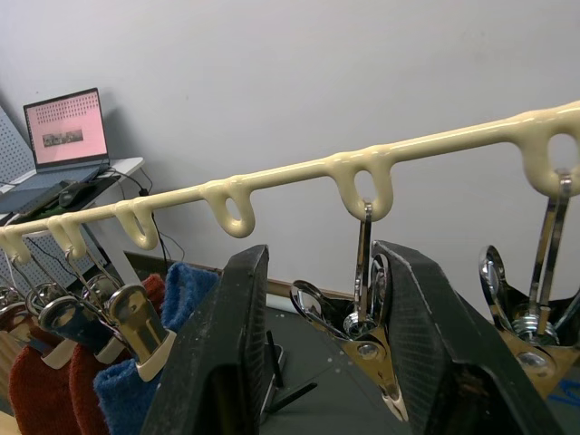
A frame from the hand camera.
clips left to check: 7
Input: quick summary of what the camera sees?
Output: A black gripper is around a metal clip hanging from a cream-coloured rail, with red and blue fabric items clipped further left and an open laptop in the background.
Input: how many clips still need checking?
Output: There are 7 clips left to check.
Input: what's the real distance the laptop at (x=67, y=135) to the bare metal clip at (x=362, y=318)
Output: Roughly 49.0 inches
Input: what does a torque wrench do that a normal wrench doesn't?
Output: It lets you tighten a fastener to a specific torque.
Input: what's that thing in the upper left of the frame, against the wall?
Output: It's an open laptop with a pinkish screen.
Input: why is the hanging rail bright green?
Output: It isn't green, the rail is a cream or pale yellow colour.
